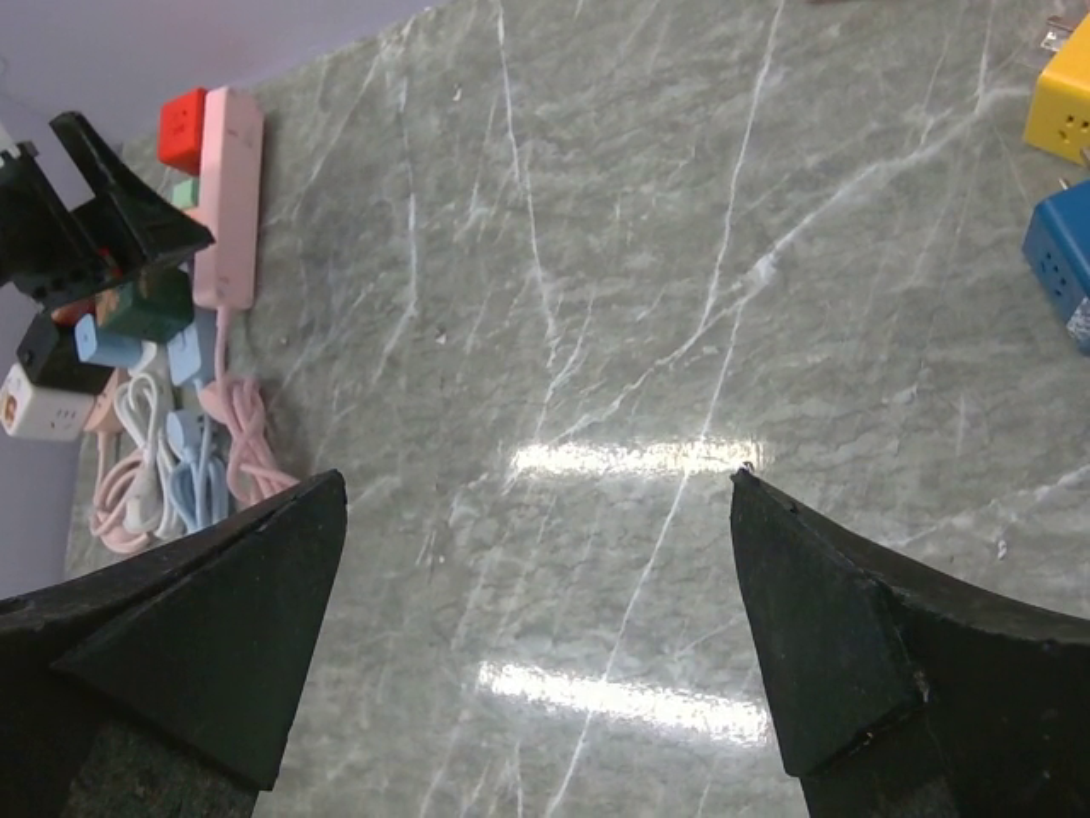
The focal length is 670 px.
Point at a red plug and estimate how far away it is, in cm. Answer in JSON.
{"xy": [181, 120], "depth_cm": 60.5}
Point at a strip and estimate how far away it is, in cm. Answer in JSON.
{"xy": [230, 196], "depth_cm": 59.4}
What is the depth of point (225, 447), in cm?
60.0
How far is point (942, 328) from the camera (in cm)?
33.4
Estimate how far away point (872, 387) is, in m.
0.346
